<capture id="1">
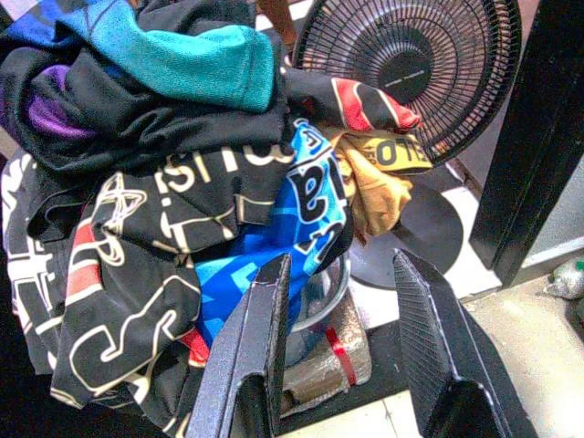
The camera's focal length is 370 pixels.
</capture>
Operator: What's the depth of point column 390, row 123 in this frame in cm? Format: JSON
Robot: {"estimate_cm": 30.5}
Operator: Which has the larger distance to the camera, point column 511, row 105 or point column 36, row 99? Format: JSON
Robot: {"estimate": "point column 511, row 105"}
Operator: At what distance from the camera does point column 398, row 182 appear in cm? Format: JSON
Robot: {"estimate_cm": 33.4}
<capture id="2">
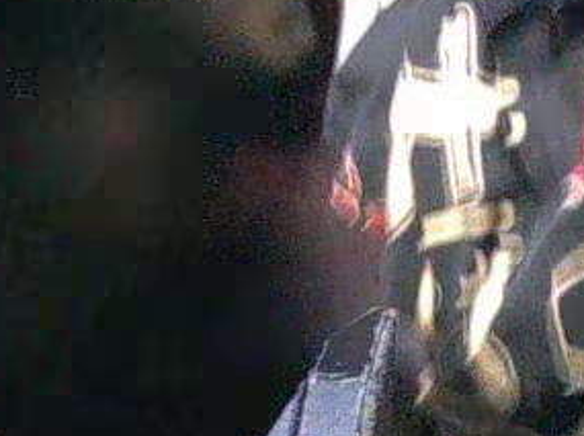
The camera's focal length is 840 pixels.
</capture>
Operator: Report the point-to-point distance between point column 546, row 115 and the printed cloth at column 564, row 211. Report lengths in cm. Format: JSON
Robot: {"estimate_cm": 3.6}
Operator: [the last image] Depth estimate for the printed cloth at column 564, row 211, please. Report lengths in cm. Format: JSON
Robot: {"estimate_cm": 23.7}
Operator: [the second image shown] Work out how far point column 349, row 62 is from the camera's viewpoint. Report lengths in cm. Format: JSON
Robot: {"estimate_cm": 34.3}
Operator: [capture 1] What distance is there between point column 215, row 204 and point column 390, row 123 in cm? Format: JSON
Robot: {"estimate_cm": 16.4}
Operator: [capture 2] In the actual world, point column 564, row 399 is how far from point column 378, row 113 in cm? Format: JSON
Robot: {"estimate_cm": 12.9}
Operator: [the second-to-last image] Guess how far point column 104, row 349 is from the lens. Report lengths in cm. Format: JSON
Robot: {"estimate_cm": 23.3}
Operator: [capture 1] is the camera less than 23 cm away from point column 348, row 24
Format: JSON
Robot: {"estimate": false}
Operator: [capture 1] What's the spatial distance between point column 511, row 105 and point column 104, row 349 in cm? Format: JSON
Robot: {"estimate_cm": 63.5}
